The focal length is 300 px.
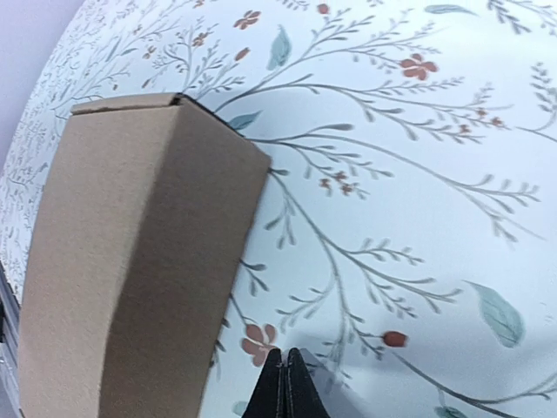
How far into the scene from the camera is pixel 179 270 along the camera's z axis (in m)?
0.088

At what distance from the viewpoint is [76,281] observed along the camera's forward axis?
0.081 metres

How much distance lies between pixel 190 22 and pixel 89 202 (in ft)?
0.530

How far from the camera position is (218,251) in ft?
0.334

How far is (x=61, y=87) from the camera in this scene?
0.982ft

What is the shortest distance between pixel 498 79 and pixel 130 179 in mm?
132

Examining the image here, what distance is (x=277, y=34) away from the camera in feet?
0.448

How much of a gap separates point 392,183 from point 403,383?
6.7cm

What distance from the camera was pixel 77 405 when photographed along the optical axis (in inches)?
2.77

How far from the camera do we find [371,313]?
0.292 ft

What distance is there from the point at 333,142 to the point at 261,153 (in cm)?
2.8

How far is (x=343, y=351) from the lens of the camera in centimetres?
9.0

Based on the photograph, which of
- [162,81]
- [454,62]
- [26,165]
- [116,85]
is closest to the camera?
[454,62]

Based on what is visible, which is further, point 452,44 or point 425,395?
point 452,44

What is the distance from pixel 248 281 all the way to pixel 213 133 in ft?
0.186

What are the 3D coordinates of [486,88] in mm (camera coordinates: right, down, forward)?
(77, -44, 86)

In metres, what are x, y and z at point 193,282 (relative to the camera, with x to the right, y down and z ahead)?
(-0.029, 0.025, 0.094)

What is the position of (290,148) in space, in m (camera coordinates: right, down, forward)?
(0.004, -0.023, 0.117)

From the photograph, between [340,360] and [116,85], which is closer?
[340,360]

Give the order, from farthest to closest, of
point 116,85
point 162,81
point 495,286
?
point 116,85
point 162,81
point 495,286

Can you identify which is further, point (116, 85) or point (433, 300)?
point (116, 85)

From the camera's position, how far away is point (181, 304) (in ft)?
0.299

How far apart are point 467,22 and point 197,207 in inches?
5.24
